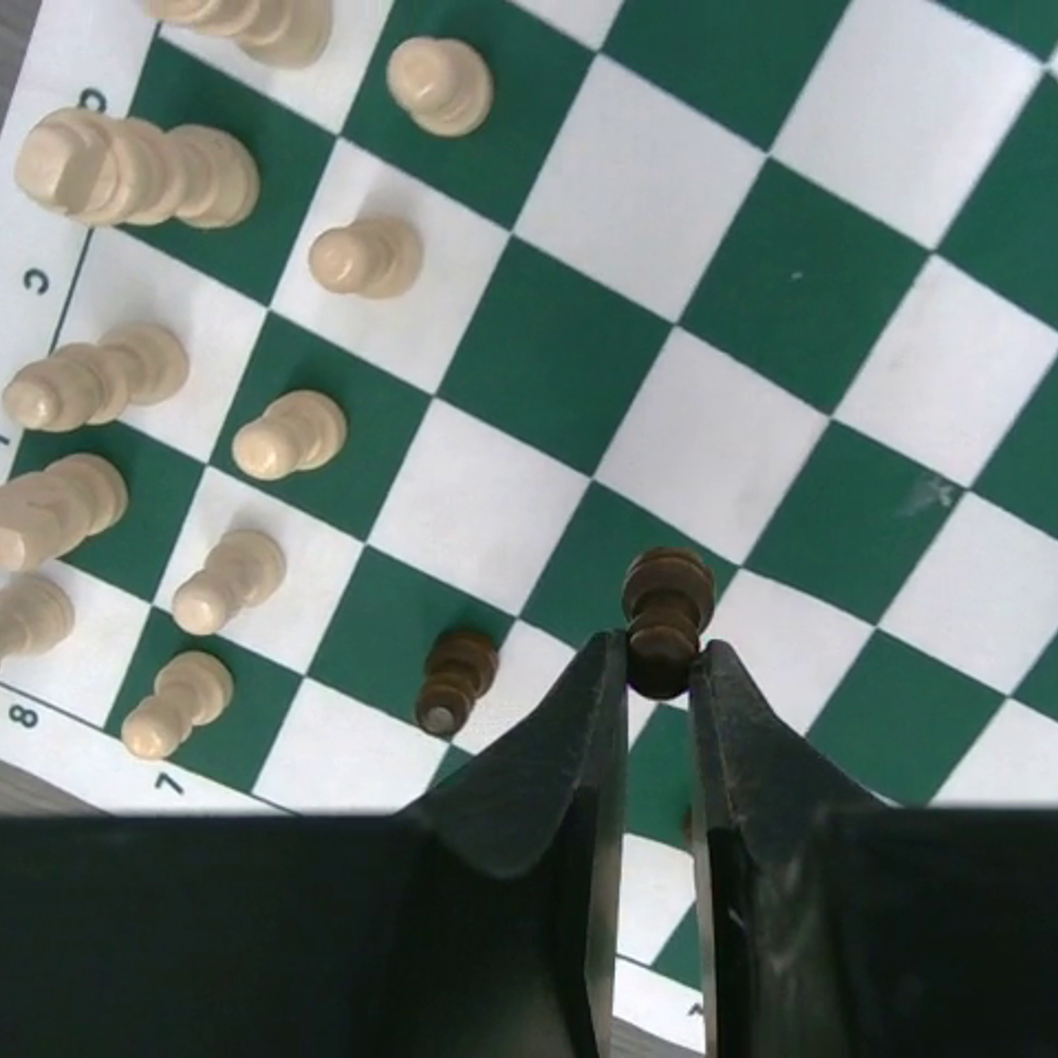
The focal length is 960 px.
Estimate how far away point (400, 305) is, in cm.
19.2
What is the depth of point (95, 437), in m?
0.201
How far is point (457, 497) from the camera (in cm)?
20.6
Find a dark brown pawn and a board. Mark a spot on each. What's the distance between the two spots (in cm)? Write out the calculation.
Dark brown pawn: pixel (668, 585), depth ≈ 15.1 cm
Board: pixel (902, 274), depth ≈ 19.0 cm
Difference in the image plane ≈ 7.6 cm
Depth difference = 19.0 − 15.1 = 3.9 cm
Total distance = √(difference in the image plane² + depth difference²) = √(7.6² + 3.9²) = 8.5 cm
